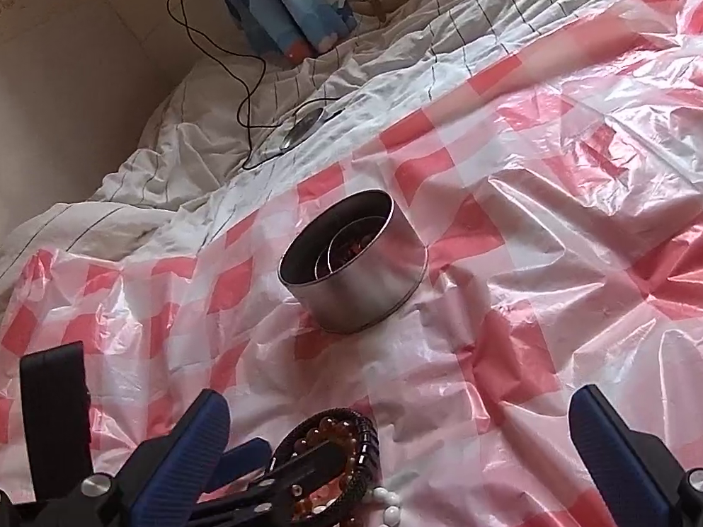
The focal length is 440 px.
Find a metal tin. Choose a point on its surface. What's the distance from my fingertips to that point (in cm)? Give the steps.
Where the fingertips would meet: at (403, 395), depth ≈ 12.9 cm
Metal tin: at (355, 264), depth ≈ 26.8 cm
Ahead = object depth - fingertip depth = 26.8 - 12.9 = 13.9 cm
Right of the fingertips ≈ -2.8 cm
Down from the fingertips ≈ -4.3 cm
Straight-line distance = √(ahead² + right² + down²) = √(13.9² + (-2.8)² + (-4.3)²) = 14.8 cm
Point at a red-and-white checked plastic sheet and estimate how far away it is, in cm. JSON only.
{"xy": [698, 204], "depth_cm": 19.2}
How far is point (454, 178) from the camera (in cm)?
32.3
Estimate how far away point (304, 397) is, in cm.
27.7
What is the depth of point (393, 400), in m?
0.232
